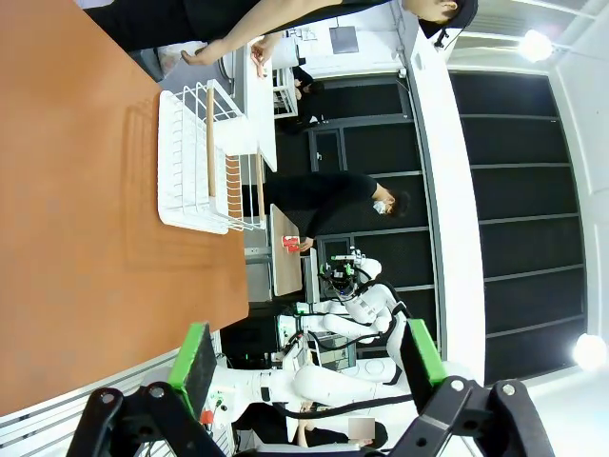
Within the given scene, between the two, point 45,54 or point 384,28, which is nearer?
point 45,54

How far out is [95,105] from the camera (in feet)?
1.542

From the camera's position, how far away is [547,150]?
473.0 centimetres

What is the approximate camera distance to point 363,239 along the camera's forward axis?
5119 mm

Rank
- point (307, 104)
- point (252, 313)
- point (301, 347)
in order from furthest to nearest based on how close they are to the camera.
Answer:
point (307, 104) → point (301, 347) → point (252, 313)

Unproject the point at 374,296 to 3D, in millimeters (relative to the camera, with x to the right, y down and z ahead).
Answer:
(270, 241, 1295)

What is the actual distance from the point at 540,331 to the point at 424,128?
3794mm

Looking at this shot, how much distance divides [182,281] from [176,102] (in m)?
0.438

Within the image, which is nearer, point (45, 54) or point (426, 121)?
point (45, 54)

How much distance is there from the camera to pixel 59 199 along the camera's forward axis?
391 mm

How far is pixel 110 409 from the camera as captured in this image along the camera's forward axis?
8.1 centimetres

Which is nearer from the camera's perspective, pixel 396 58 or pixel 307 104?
pixel 396 58

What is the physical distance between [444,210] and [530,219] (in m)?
1.580

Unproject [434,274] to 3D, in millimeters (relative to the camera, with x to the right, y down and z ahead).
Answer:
(1948, 613, 4901)

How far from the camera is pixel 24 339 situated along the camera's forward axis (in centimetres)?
29.8

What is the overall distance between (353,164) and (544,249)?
348.8 centimetres

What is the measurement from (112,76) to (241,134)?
433 mm

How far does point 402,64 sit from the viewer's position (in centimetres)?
502.0

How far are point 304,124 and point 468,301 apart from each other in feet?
12.531

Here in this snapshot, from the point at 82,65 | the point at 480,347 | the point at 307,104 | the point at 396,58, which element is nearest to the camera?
the point at 82,65

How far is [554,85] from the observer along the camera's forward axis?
4.584 metres

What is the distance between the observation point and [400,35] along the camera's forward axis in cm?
498.1

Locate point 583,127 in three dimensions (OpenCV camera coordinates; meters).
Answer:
(4.459, -1.699, 4.016)
